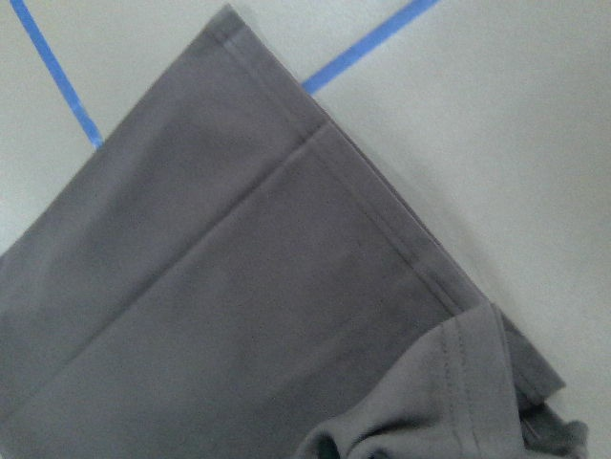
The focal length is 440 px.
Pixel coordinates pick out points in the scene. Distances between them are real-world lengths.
> Tell me the distance between the point at 404,299 and the point at 53,411.
10.8 inches
> The point at 404,299 is less than 25 inches from camera, true? (Y/N)
Y
> Which is closer to the camera if you compare the point at 277,295 and the point at 53,411?
The point at 277,295
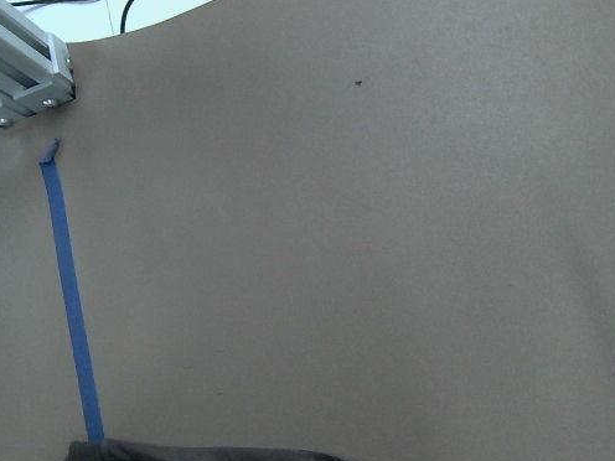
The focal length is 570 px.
> Tell me the distance between the point at 278,295 and the point at 9,114.
7.7 inches
> The point at 238,379 is less than 30 inches from camera, true? (Y/N)
Y
> Which is closer to the camera if you compare the point at 9,114 and the point at 358,377?
The point at 358,377
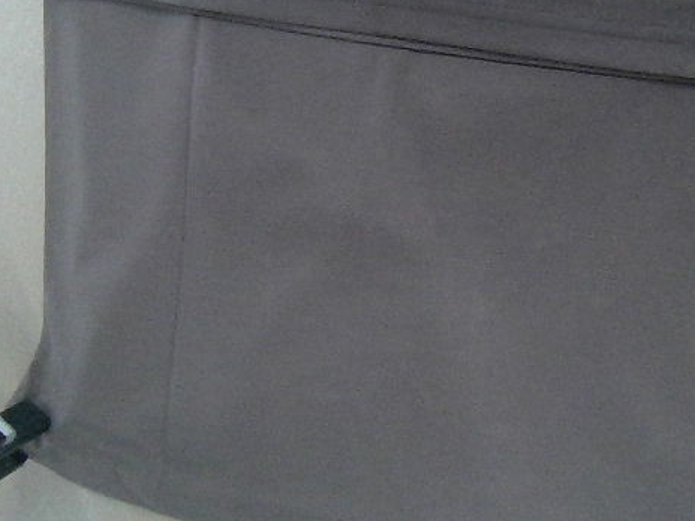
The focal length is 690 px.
> Tell me the distance between the point at 167,397 and the point at 412,130.
8.1 inches
> The point at 167,397 is less than 40 inches from camera, true? (Y/N)
Y
> Which is closer to the camera if you compare the point at 156,11 and the point at 524,8?
The point at 524,8
